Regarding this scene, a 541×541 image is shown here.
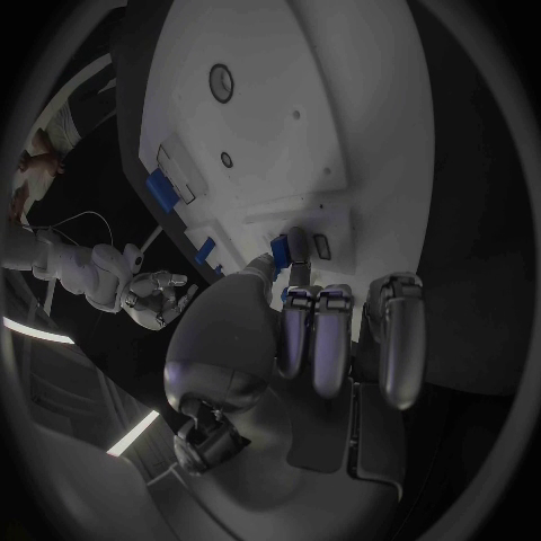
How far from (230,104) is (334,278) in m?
0.152

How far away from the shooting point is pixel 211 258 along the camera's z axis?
302 millimetres

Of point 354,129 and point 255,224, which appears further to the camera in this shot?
point 255,224

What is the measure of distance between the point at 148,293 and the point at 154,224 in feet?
3.544

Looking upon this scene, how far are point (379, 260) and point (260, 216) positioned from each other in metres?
0.112

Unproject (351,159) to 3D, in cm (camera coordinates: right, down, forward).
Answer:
(4.4, -5.1, 7.2)

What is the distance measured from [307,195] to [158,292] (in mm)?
337

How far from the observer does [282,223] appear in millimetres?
130

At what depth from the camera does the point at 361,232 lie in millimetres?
100

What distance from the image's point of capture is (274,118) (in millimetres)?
71

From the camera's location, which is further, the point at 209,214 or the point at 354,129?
the point at 209,214

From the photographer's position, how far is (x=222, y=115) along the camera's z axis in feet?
0.272

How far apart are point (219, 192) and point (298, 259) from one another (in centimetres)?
11.0

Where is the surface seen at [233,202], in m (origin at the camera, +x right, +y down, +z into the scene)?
(-0.044, -0.061, 0.159)

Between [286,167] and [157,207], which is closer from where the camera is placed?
[286,167]

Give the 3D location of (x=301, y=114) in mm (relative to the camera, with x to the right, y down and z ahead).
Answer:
(15, -65, 63)

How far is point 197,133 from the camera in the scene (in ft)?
0.345

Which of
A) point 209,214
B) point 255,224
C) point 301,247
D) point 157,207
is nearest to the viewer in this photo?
point 301,247

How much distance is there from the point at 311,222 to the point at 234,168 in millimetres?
72

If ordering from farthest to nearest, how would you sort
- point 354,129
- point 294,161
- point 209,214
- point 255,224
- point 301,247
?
point 209,214 → point 255,224 → point 301,247 → point 294,161 → point 354,129

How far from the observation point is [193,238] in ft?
0.940

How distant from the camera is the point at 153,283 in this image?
25.0cm

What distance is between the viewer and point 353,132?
6.1 cm
